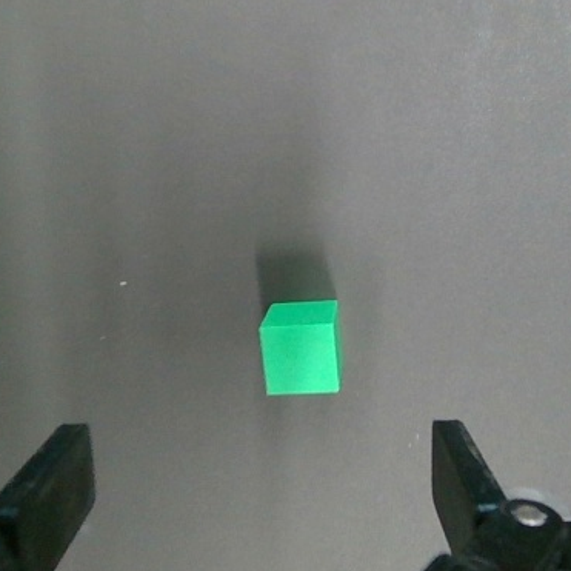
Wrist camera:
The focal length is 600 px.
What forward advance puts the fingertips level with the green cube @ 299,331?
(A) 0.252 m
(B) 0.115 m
B
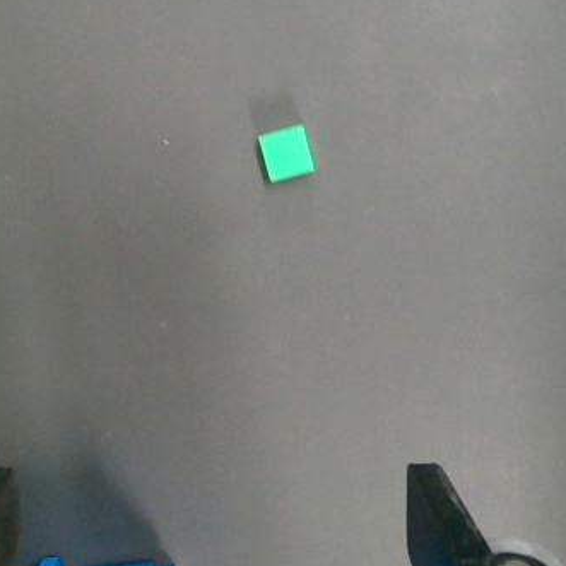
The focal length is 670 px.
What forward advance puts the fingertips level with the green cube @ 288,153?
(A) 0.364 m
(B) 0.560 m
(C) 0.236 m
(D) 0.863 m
A
